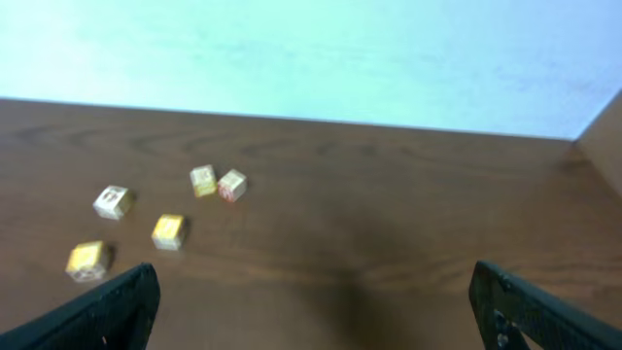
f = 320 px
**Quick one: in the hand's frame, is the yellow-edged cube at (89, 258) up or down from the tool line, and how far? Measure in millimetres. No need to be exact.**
Shift 179 mm down.

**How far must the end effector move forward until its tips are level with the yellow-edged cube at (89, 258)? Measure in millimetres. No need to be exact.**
The yellow-edged cube at (89, 258) is 229 mm ahead.

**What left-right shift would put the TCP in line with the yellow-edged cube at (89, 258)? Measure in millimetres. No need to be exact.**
266 mm to the left.

